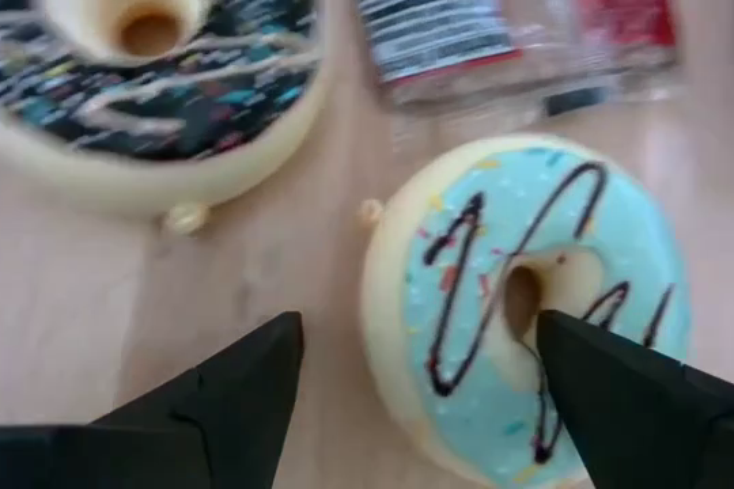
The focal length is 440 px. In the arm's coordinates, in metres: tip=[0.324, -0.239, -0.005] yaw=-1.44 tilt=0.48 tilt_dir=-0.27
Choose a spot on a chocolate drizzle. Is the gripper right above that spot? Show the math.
Chocolate drizzle: at (491, 310)
Where the gripper would land: (415, 326)
Error right in the image ≈ 0.011 m
Error up in the image ≈ 0.005 m
Image right, in the arm's axes = (cos(yaw), sin(yaw)) = (cos(-1.44), sin(-1.44)) = (0.130, -0.991)
Image up, in the arm's axes = (-sin(yaw), cos(yaw)) = (0.991, 0.130)
Move = error right · image right + error up · image up = 0.011 · (0.130, -0.991) + 0.005 · (0.991, 0.130) = (0.006, -0.010) m
Target = tip + move = (0.324, -0.239) + (0.006, -0.010) = (0.330, -0.249) m
Distance to move = √(0.006² + (-0.010)²) = 0.012 m
Lined up (within 0.02 m)? 0.012 < 0.02, so yes
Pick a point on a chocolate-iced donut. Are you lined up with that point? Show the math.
Chocolate-iced donut: at (140, 94)
Where the gripper would land: (415, 326)
Error right in the image ≈ -0.059 m
Error up in the image ≈ 0.046 m
Image right, in the arm's axes = (cos(yaw), sin(yaw)) = (cos(-1.44), sin(-1.44)) = (0.130, -0.991)
Image up, in the arm's axes = (-sin(yaw), cos(yaw)) = (0.991, 0.130)
Move = error right · image right + error up · image up = -0.059 · (0.130, -0.991) + 0.046 · (0.991, 0.130) = (0.038, 0.064) m
Target = tip + move = (0.324, -0.239) + (0.038, 0.064) = (0.362, -0.175) m
Distance to move = √(0.038² + 0.064²) = 0.074 m
Lined up (within 0.02 m)? 0.074 ≥ 0.02, so no
